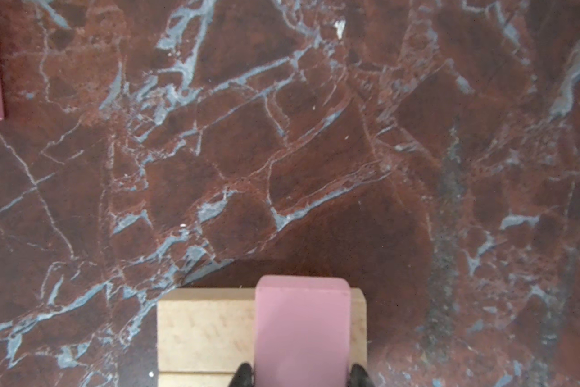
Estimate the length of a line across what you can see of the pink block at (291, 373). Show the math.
Actual span ≈ 2.7 cm
Opposite edges: (255, 373), (347, 375)
Span in pixels = √((347 − 255)² + (375 − 373)²) = 92 px
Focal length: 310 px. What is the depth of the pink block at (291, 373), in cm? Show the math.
Depth = focal length × actual span / span in pixels = 310 × 2.7 / 92 = 9.1 cm
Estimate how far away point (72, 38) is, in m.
0.125
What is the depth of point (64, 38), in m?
0.125
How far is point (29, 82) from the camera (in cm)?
12.6
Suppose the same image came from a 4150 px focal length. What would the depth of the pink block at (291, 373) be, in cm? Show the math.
Depth = focal length × actual span / span in pixels = 4150 × 2.7 / 92 = 121.8 cm
